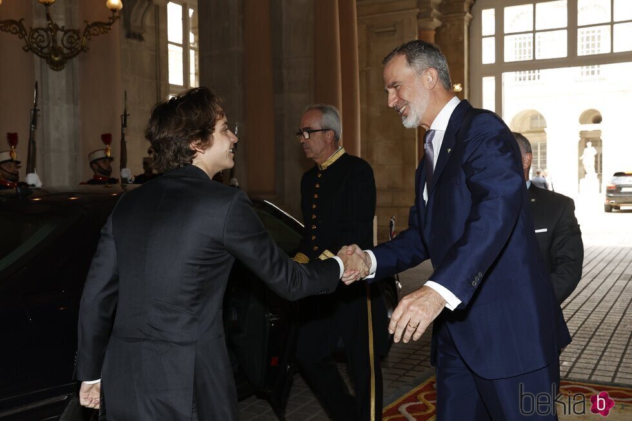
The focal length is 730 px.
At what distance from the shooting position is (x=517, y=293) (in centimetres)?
267

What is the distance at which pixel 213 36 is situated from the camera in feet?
37.6

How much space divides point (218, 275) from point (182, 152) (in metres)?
0.46

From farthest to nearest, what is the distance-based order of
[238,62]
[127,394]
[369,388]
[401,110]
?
1. [238,62]
2. [369,388]
3. [401,110]
4. [127,394]

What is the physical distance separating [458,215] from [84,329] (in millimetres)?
1437

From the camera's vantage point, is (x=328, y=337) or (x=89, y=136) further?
(x=89, y=136)

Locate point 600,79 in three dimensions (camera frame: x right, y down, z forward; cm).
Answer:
(2322, -1073, 5959)

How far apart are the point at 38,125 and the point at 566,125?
56.3 meters

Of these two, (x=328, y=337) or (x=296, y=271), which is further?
(x=328, y=337)

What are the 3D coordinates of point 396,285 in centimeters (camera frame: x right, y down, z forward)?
(68, 64, 620)

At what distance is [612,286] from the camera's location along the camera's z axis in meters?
10.6

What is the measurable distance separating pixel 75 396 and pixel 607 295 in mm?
8331

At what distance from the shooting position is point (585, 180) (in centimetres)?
5459

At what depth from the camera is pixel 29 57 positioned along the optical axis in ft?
32.6

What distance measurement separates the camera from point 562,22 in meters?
19.0

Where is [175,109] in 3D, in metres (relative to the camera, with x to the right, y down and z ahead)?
(-0.50, -0.36, 2.58)

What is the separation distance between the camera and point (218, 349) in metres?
2.50

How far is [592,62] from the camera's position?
1841 cm

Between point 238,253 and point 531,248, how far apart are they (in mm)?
1104

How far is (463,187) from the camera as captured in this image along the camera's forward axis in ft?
9.00

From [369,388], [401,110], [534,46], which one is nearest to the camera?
[401,110]

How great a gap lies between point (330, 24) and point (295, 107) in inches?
57.0
